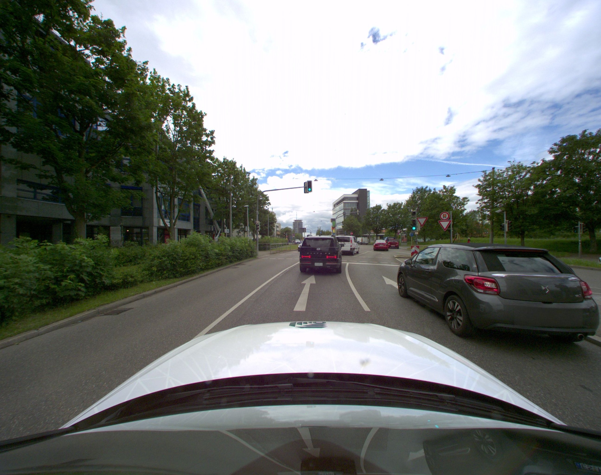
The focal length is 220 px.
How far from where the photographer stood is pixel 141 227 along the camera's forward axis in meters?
24.7

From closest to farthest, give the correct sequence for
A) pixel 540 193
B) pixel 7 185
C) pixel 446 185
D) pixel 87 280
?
pixel 87 280 → pixel 7 185 → pixel 540 193 → pixel 446 185

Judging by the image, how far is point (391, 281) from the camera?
8.18 m

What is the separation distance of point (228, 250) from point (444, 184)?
3769cm

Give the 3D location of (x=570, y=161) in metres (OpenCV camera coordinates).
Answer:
(27.43, -7.62, 23.25)

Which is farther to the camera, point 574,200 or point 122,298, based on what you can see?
point 574,200

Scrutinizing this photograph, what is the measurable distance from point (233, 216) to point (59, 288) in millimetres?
31933

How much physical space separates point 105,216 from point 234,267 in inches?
290

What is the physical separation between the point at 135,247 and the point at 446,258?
17158mm

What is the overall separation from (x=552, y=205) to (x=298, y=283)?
30664 mm

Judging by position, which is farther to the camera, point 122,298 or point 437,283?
point 122,298

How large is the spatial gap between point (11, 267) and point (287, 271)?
26.3 feet

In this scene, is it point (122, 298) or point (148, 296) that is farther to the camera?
point (148, 296)

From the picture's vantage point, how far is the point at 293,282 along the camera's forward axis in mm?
7887

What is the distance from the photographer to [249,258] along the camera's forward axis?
17295mm

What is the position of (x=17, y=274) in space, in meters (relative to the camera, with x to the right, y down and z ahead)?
(-5.44, 0.71, 4.26)

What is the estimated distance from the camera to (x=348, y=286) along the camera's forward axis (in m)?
7.19

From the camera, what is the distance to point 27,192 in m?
12.6

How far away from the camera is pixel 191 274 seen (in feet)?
33.2

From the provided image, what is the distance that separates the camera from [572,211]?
26268mm

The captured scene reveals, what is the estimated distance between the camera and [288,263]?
14.3 metres

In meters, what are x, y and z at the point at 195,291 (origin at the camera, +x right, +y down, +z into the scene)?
(-3.46, 1.74, 7.14)

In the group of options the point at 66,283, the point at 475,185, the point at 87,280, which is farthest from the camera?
the point at 475,185
